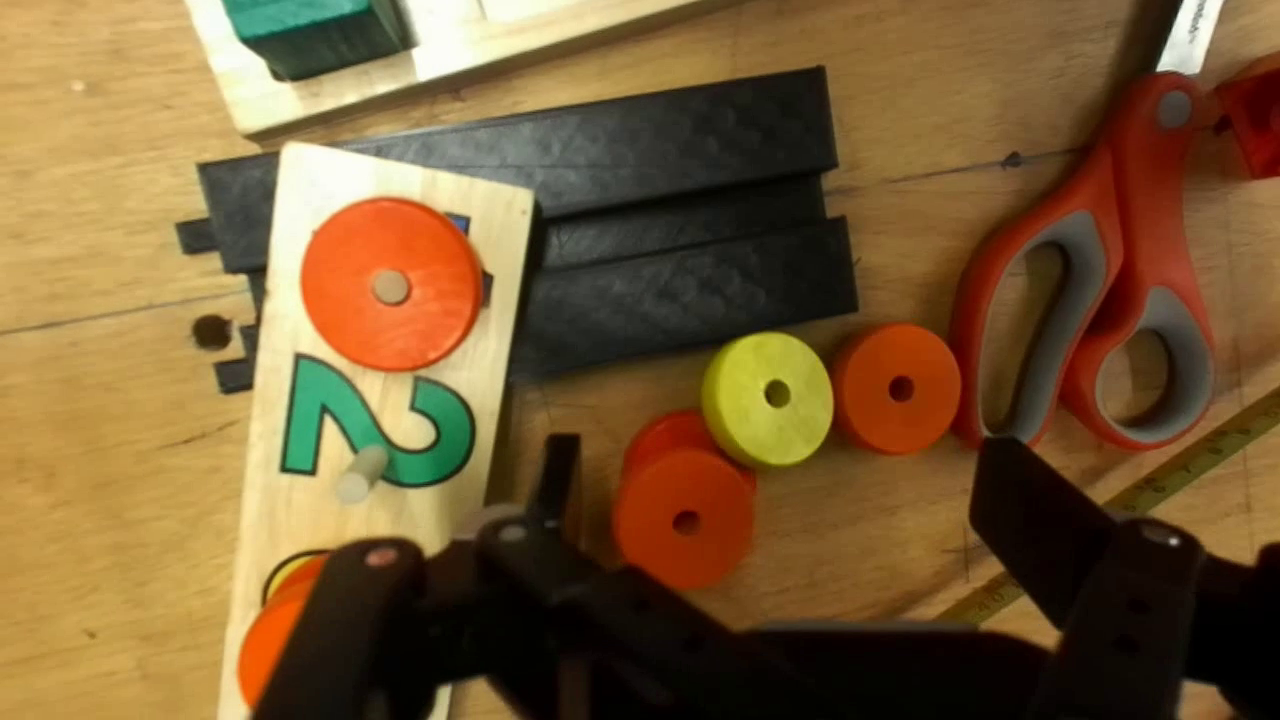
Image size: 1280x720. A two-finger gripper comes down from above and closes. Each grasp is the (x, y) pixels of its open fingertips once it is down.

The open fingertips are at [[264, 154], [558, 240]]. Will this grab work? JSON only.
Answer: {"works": false, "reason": "slips"}

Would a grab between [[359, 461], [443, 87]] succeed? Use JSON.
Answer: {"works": false, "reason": "blocked"}

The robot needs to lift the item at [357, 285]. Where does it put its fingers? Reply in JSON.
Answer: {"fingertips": [[320, 158], [467, 399]]}

